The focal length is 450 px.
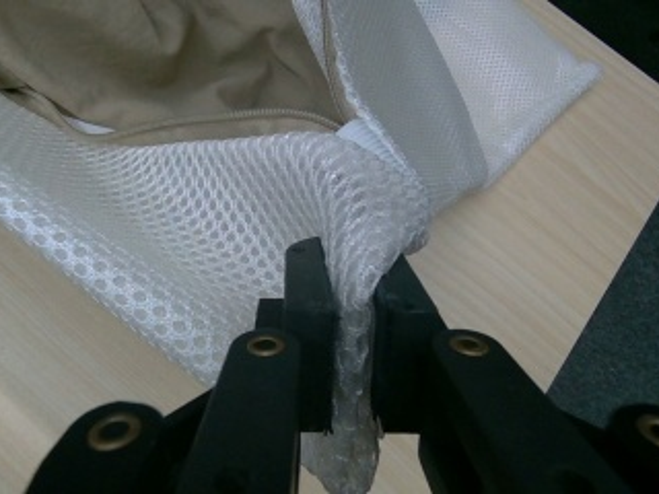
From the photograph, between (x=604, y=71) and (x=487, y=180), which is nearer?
(x=487, y=180)

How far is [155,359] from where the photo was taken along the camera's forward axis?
0.27 meters

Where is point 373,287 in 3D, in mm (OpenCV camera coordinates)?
(8, 8, 87)

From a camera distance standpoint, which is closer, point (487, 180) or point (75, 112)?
point (75, 112)

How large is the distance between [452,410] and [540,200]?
0.33 meters

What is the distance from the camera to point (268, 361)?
66mm

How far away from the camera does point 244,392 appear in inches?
2.35

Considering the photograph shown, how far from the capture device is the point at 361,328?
8.6 centimetres

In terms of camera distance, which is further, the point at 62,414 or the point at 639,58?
the point at 639,58

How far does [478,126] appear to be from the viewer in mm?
351

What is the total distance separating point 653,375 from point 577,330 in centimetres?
90.0

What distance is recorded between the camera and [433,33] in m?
0.36

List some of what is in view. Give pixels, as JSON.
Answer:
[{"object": "tan cloth", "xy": [132, 54]}]

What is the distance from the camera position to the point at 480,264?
0.33 m

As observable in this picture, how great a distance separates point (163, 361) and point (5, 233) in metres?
0.13

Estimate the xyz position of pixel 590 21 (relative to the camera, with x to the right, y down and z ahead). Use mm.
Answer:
(712, -619, 1268)

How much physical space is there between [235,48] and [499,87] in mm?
209

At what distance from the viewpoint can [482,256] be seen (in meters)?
0.33
